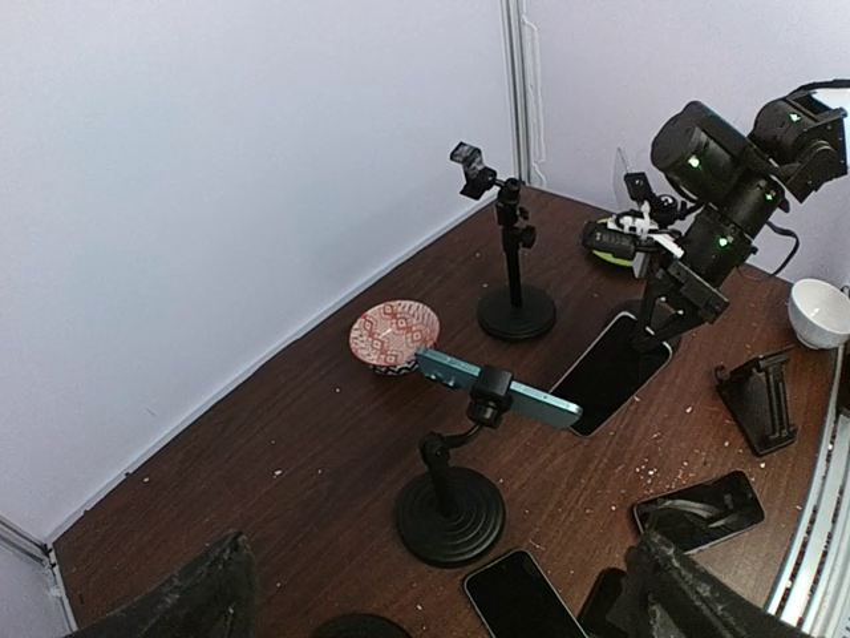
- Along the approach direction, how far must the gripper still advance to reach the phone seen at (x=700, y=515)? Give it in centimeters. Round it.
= 21
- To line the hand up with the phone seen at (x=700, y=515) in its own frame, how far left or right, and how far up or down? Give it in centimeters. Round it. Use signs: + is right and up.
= 27, -24
